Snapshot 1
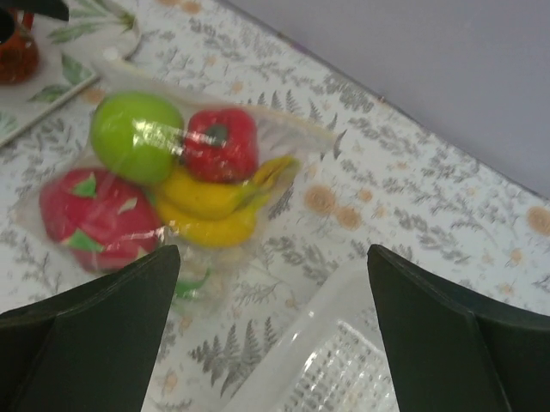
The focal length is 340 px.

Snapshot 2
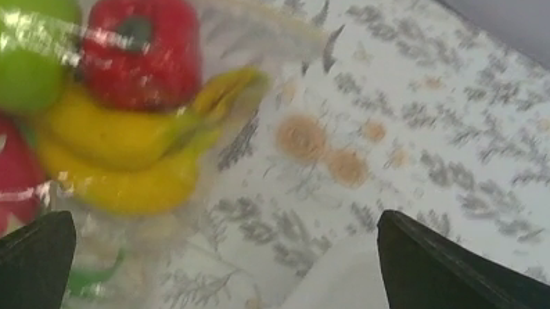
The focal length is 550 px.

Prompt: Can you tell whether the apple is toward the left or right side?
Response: left

